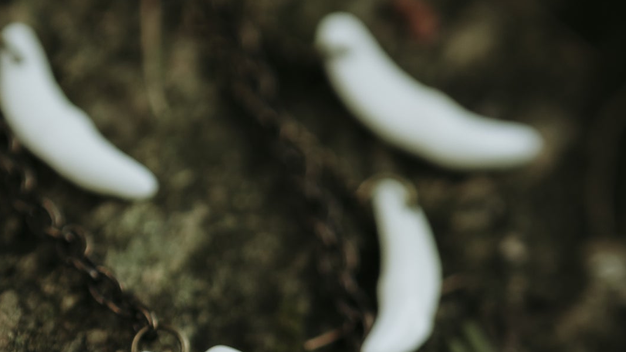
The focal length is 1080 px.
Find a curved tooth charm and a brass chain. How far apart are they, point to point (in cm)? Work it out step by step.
Curved tooth charm: at (414, 104), depth ≈ 13.5 cm
Brass chain: at (19, 161), depth ≈ 12.0 cm
Offset in the image plane ≈ 4.7 cm
Depth offset = 13.5 - 12.0 = 1.5 cm
Total distance = √(offset in the image plane² + depth offset²) = √(4.7² + 1.5²) = 4.9 cm
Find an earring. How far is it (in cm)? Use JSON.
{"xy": [103, 169], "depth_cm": 11.9}
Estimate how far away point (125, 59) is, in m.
0.14
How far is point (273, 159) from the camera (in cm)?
13.3
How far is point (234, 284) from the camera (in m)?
0.12
